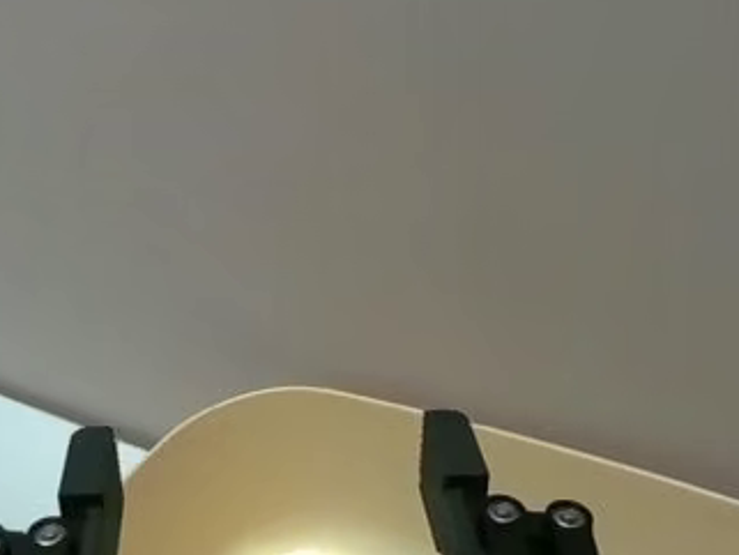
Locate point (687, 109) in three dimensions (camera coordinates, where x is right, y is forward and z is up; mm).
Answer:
(79, 239, 43)

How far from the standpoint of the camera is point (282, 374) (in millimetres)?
383

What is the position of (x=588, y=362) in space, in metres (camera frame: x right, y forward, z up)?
(0.069, 0.299, -0.027)

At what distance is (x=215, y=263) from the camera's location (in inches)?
14.39

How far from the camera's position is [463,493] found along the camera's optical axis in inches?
6.53

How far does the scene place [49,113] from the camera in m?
0.365

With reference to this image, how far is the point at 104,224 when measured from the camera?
1.272 feet

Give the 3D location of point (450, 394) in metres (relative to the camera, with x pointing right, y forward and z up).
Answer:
(0.029, 0.339, -0.043)

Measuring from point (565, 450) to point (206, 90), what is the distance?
0.172 meters

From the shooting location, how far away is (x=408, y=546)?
0.354 metres

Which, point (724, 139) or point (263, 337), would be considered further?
point (263, 337)

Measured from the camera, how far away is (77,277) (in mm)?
422

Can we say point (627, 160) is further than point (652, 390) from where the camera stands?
No

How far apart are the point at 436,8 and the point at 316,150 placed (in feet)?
0.230

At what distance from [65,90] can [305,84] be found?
0.387ft

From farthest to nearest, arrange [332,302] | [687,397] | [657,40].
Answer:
[332,302], [687,397], [657,40]

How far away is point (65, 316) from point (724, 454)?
0.305 metres

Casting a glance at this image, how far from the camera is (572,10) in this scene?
23.8 cm

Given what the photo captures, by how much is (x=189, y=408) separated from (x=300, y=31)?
217mm

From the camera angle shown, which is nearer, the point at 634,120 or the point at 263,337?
the point at 634,120

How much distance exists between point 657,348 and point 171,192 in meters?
0.187

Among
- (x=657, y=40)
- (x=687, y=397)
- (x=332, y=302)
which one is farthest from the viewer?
(x=332, y=302)

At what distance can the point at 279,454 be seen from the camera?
1.173ft
